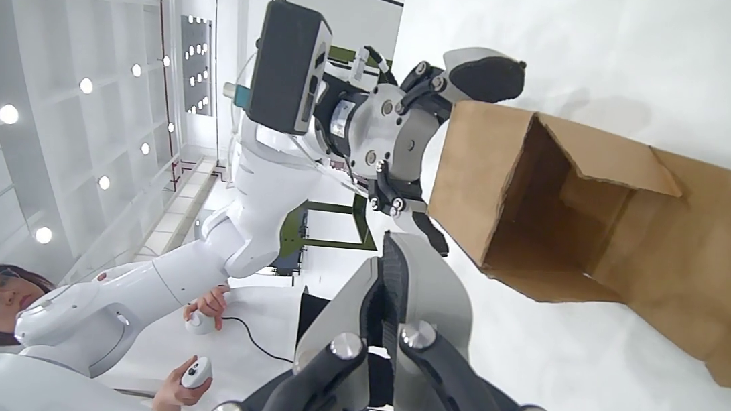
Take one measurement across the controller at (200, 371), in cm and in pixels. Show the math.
True size ≈ 7.2 cm
Edges: (185, 387), (210, 362)
Size in the image = √((210 - 185)² + (387 - 362)²) = 35 px
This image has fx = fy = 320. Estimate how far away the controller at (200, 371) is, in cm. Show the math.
Distance = focal length × true size / size in the image = 320 × 7.2 / 35 = 65.8 cm
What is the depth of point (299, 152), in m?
0.329
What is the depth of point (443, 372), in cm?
7.4
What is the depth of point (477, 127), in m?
0.174
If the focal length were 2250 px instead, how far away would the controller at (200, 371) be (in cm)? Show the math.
Distance = focal length × true size / size in the image = 2250 × 7.2 / 35 = 462.9 cm
